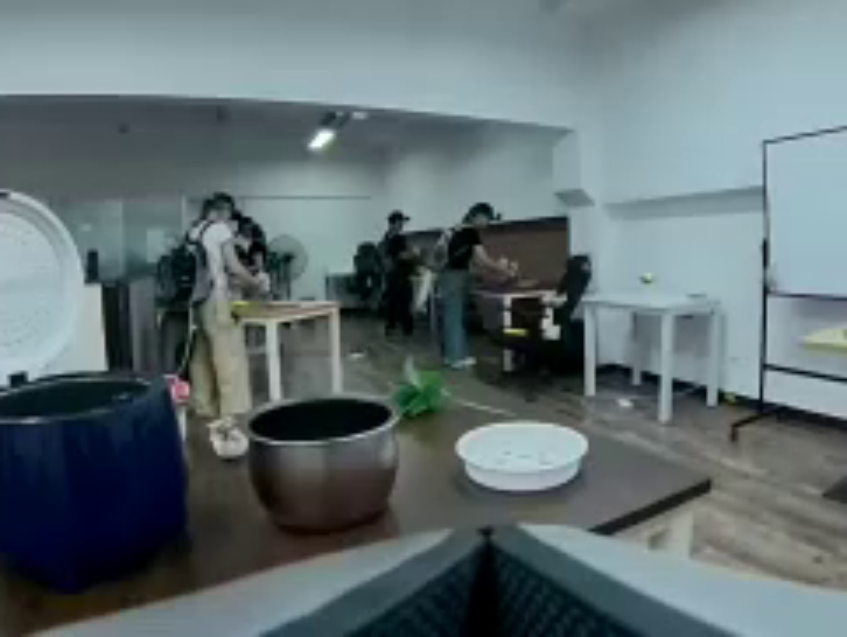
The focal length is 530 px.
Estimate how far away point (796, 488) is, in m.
2.078
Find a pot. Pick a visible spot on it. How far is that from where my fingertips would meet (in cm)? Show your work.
Where the fingertips would meet: at (511, 506), depth ≈ 11.0 cm
Pot: at (327, 460), depth ≈ 62.0 cm
Ahead = object depth - fingertip depth = 62.0 - 11.0 = 51.0 cm
Right of the fingertips ≈ -19.1 cm
Down from the fingertips ≈ 19.0 cm
Straight-line distance = √(ahead² + right² + down²) = √(51.0² + (-19.1)² + 19.0²) = 57.7 cm
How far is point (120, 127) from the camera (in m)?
5.086
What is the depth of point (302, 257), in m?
5.990
